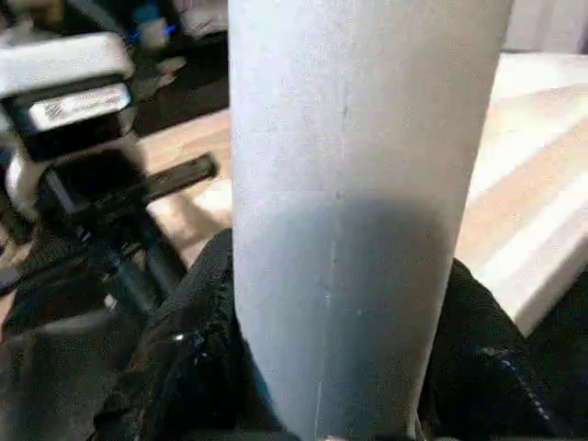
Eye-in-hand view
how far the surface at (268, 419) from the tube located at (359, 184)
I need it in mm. approx. 50 millimetres
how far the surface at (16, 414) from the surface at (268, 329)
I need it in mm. approx. 160 millimetres
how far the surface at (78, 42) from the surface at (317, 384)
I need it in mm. approx. 166 millimetres
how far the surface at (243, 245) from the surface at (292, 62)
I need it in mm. approx. 31 millimetres
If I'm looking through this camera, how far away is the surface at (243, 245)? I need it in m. approx. 0.063 metres
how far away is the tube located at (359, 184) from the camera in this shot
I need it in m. approx. 0.050 metres
